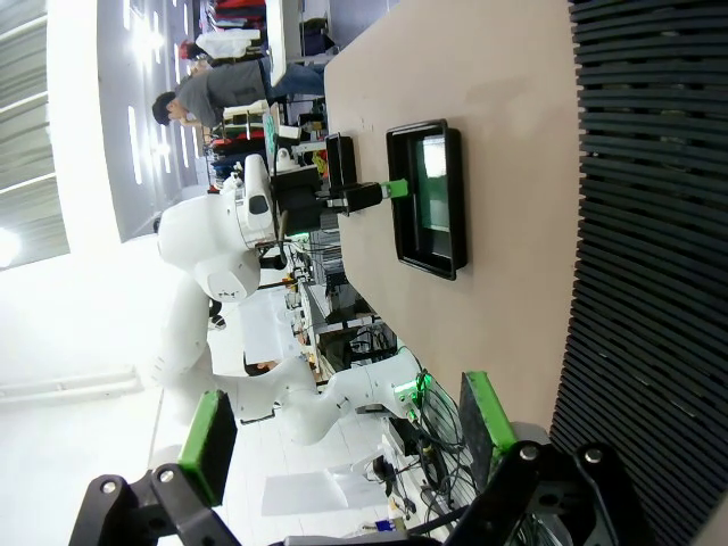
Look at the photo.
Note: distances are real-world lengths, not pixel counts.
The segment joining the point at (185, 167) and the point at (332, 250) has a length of 5.24 m.
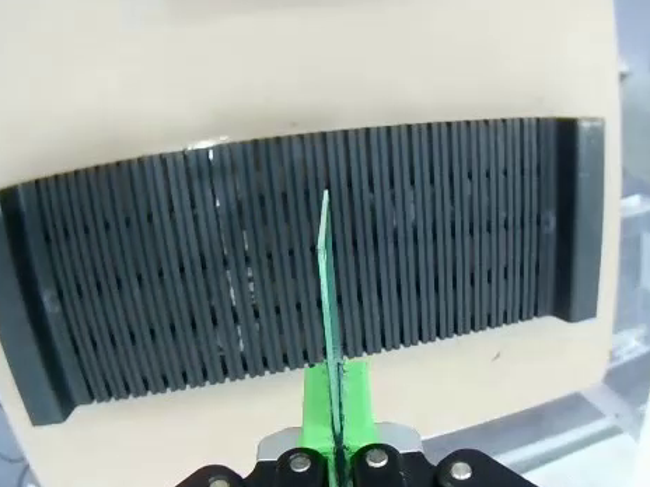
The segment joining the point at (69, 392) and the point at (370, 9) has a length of 0.37 m.
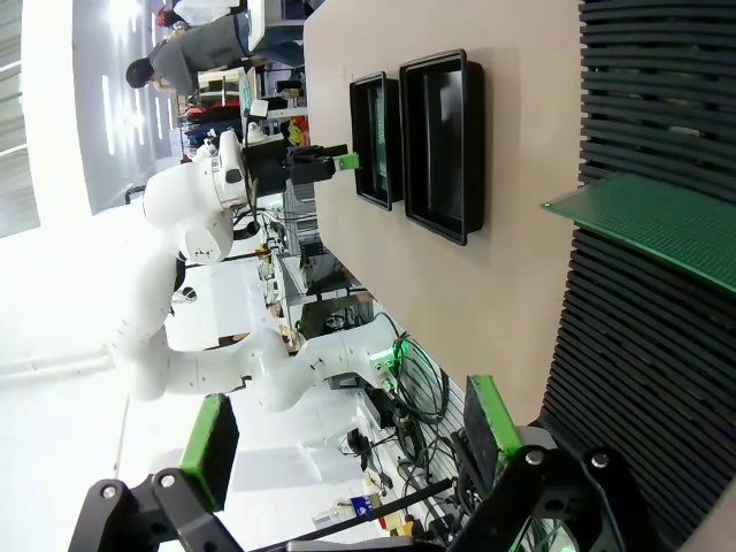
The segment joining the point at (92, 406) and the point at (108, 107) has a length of 3.40 m.
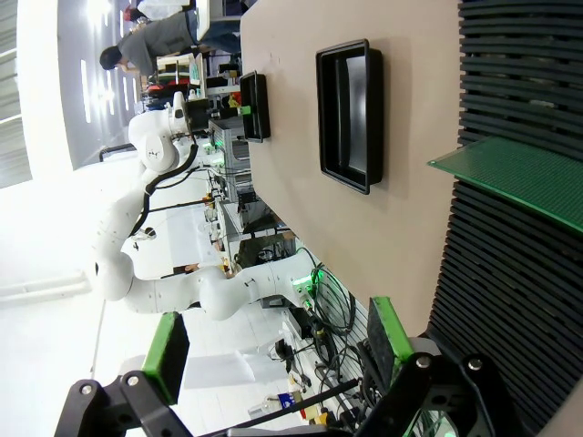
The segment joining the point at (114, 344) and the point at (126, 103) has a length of 5.63 m.
